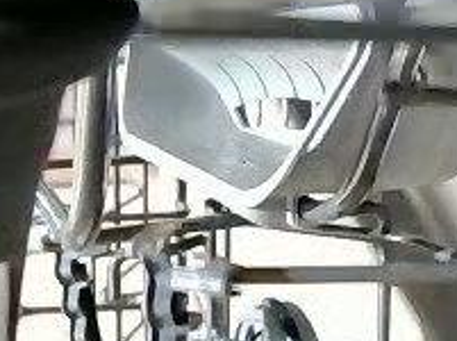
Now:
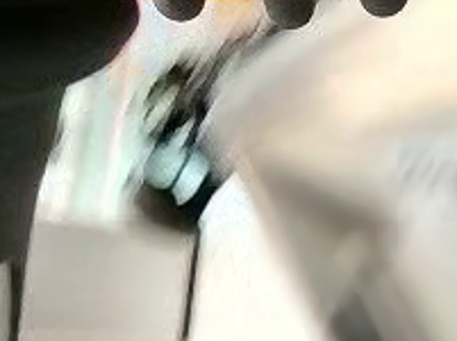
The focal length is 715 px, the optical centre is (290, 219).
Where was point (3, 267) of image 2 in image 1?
on the gripper
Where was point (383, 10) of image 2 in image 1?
moved
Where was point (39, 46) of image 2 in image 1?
on the gripper
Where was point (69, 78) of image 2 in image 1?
on the gripper
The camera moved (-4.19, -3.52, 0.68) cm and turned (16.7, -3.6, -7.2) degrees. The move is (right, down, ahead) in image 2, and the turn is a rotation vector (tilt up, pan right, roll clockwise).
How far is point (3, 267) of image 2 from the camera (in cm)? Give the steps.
Match in image 1: it moves with the camera, so can't triangulate
Depth ≈ 8.4 cm
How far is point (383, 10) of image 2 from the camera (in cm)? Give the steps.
Match in image 1: it moved, so can't triangulate
Depth ≈ 18.2 cm
